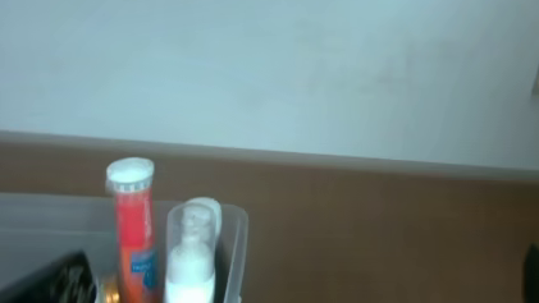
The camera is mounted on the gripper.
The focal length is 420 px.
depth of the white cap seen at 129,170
Maybe 31.3 cm.
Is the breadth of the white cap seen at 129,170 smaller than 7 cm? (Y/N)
Y
